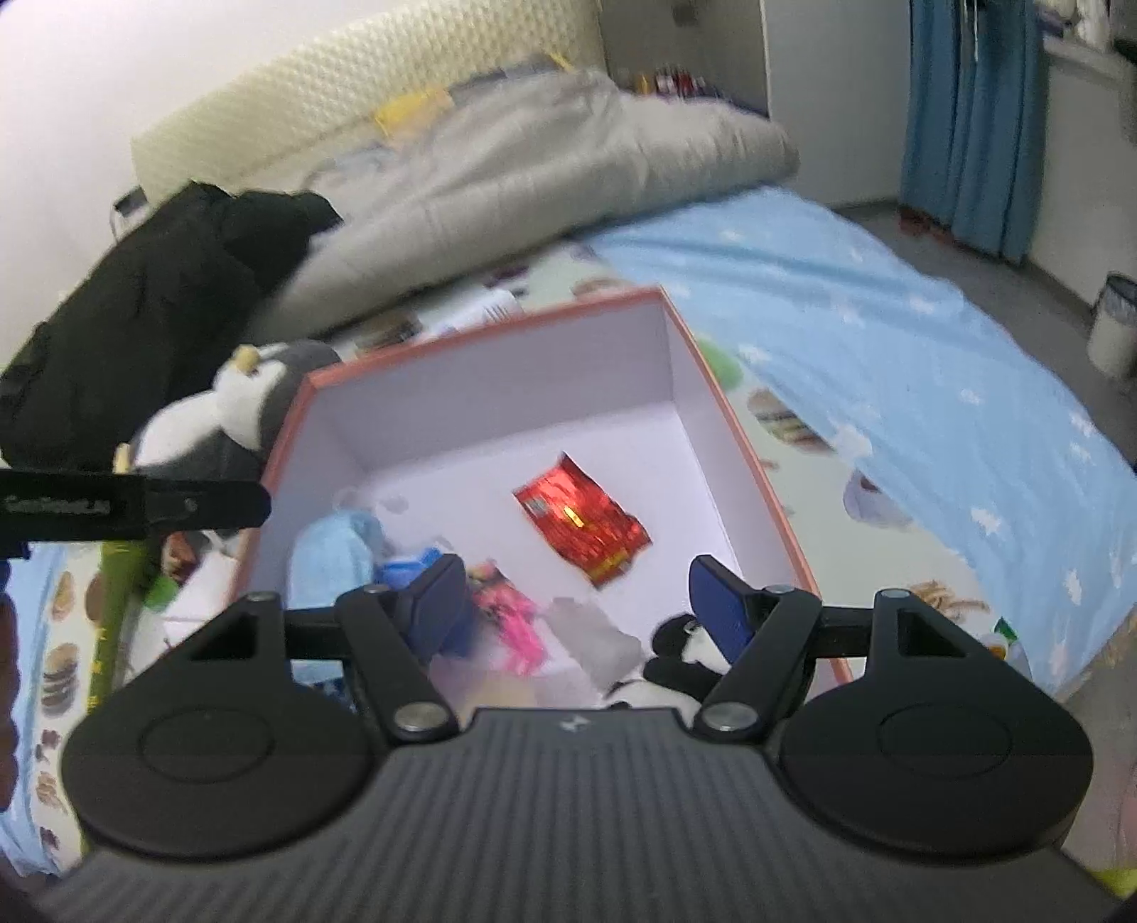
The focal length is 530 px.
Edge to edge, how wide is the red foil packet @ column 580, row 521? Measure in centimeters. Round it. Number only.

6

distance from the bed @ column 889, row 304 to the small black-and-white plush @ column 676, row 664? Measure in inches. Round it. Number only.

18

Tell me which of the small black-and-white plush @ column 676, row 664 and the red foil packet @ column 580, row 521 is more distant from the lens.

red foil packet

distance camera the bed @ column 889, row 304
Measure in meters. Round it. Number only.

0.51

